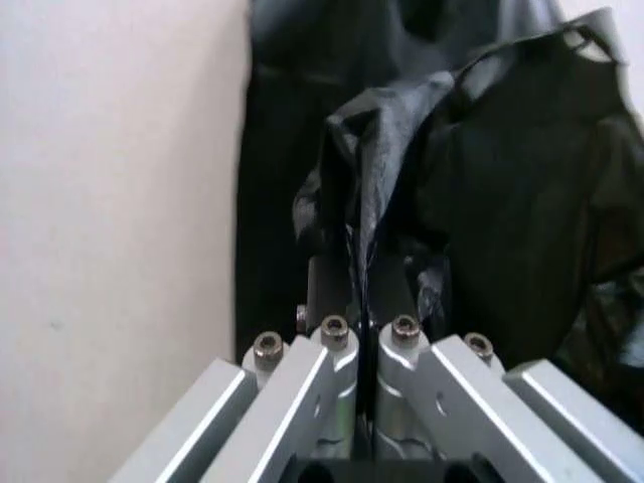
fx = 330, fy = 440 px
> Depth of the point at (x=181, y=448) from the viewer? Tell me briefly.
Its depth is about 6.4 cm.
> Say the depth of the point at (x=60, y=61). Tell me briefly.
Approximately 19.2 cm.
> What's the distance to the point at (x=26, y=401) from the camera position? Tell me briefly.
Approximately 24.9 cm.
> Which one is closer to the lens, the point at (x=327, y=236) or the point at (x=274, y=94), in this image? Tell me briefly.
Pretty sure it's the point at (x=327, y=236).
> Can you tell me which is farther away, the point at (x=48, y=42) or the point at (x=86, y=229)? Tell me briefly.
The more distant is the point at (x=86, y=229).
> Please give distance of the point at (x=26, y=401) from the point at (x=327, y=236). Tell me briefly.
roughly 27.2 cm
